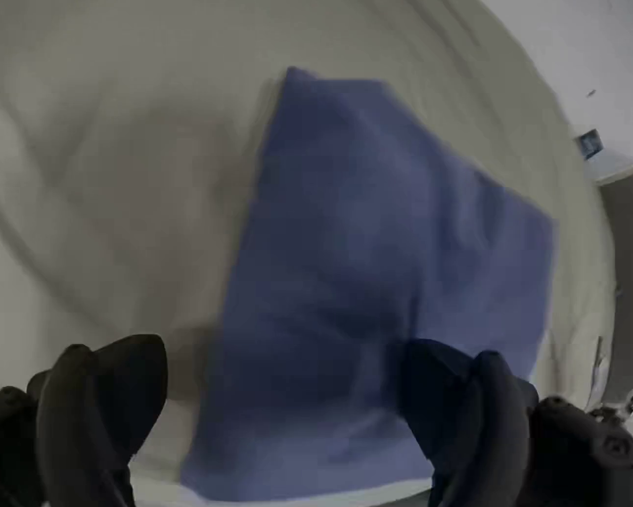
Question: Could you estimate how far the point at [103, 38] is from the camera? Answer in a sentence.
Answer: Relative to the camera, the point at [103, 38] sits at a depth of 0.089 m.

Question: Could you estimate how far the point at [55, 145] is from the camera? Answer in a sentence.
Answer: Relative to the camera, the point at [55, 145] sits at a depth of 0.083 m.

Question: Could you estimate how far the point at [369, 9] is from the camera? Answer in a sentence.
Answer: Relative to the camera, the point at [369, 9] sits at a depth of 0.186 m.

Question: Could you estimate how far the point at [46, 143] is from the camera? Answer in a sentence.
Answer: Relative to the camera, the point at [46, 143] sits at a depth of 0.080 m.

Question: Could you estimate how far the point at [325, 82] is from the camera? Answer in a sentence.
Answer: Relative to the camera, the point at [325, 82] sits at a depth of 0.148 m.

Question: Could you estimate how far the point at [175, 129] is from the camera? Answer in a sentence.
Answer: Relative to the camera, the point at [175, 129] sits at a depth of 0.111 m.

